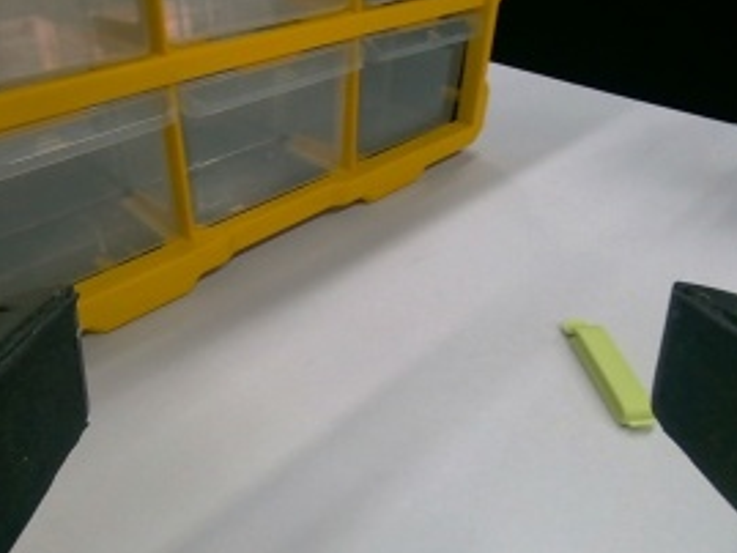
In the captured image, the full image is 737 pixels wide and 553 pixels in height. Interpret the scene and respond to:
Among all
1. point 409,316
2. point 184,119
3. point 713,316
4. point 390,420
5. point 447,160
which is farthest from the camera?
point 447,160

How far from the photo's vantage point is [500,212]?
15.54 inches

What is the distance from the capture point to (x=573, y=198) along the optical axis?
0.414 m

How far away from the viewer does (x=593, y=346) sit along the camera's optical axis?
0.912 ft

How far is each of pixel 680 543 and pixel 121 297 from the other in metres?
0.243

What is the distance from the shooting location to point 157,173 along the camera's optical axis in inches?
10.73

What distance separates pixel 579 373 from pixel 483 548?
103 mm

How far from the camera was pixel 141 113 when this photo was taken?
243mm

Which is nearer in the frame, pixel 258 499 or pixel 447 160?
pixel 258 499

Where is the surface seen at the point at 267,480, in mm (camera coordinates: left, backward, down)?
(38, -218, 76)

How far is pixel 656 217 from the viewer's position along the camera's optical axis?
39.9 centimetres

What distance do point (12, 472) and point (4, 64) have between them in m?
0.190

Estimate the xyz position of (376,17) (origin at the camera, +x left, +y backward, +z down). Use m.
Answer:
(-0.004, -0.332, -0.145)

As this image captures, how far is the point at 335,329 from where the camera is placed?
0.290 meters

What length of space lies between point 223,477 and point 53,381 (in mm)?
152

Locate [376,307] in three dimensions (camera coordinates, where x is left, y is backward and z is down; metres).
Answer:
(-0.003, -0.306, 0.016)

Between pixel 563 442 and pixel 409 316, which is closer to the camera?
pixel 563 442

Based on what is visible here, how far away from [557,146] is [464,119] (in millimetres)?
88

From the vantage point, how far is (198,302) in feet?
0.980

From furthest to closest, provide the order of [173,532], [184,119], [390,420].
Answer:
[184,119] > [390,420] > [173,532]

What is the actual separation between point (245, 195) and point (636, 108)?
412mm

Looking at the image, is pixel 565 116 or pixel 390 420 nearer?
pixel 390 420

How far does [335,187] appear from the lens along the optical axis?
363 mm
